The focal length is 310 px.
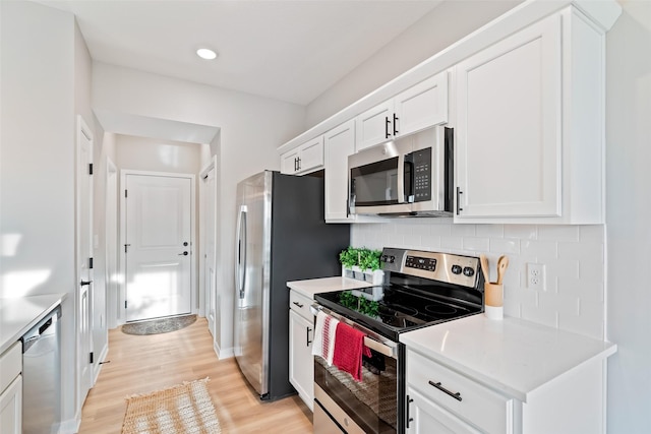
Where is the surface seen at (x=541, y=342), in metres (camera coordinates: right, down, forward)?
(0.89, 0.52, 1.26)

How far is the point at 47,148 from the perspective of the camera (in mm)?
2031

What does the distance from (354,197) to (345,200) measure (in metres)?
0.14

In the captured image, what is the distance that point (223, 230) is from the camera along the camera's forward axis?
10.6 ft

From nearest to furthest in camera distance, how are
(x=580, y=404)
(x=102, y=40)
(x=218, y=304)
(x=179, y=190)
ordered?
(x=580, y=404), (x=102, y=40), (x=218, y=304), (x=179, y=190)

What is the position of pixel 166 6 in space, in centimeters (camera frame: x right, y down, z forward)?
(-105, -139, 203)

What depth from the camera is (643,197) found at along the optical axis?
3.84 ft

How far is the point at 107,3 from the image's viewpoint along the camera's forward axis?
6.60 ft

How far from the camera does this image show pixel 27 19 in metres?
2.01

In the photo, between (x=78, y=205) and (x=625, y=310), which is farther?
(x=78, y=205)

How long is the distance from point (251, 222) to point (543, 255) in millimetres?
2066

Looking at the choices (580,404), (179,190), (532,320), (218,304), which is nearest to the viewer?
(580,404)

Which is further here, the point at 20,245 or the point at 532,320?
the point at 20,245

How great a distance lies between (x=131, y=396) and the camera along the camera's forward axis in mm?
2473

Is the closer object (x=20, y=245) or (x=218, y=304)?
(x=20, y=245)

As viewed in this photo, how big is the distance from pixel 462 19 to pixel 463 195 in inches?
45.5

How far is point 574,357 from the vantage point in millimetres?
1115

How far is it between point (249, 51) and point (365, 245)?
191cm

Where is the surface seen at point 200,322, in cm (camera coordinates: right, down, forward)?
(-175, 148, 429)

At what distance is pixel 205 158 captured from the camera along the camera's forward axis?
421 centimetres

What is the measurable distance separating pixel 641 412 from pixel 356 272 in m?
1.69

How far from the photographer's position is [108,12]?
82.7 inches

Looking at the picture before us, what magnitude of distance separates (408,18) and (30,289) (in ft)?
10.1
